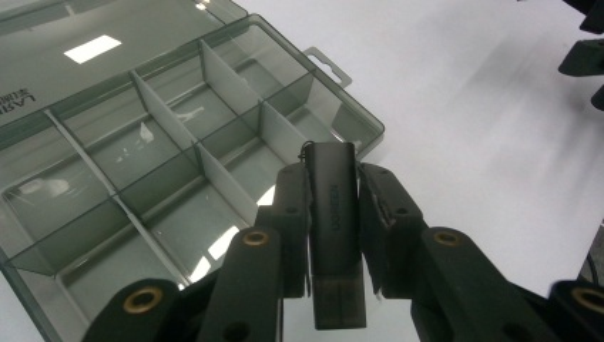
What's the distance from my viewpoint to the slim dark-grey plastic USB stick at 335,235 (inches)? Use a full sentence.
The depth of the slim dark-grey plastic USB stick at 335,235 is 3.6 inches.
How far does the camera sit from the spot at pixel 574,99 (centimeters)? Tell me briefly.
The depth of the spot at pixel 574,99 is 31.4 centimeters.
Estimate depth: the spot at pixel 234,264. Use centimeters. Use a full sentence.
The camera is separated from the spot at pixel 234,264 by 6.3 centimeters.
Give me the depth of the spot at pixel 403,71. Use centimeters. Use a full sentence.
In this image, the depth of the spot at pixel 403,71 is roughly 28.6 centimeters.
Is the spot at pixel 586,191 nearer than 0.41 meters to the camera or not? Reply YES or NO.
YES
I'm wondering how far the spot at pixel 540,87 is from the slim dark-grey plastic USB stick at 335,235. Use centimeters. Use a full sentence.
The real-world distance between the slim dark-grey plastic USB stick at 335,235 and the spot at pixel 540,87 is approximately 33.7 centimeters.
